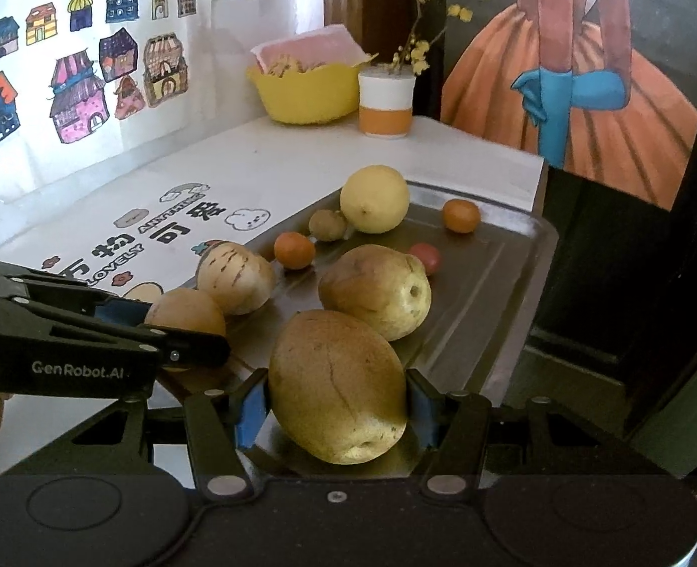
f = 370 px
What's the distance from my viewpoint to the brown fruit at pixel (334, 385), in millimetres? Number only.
114

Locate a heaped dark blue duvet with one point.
no heaped dark blue duvet in this image

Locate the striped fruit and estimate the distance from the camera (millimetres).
(184, 312), 176 mm

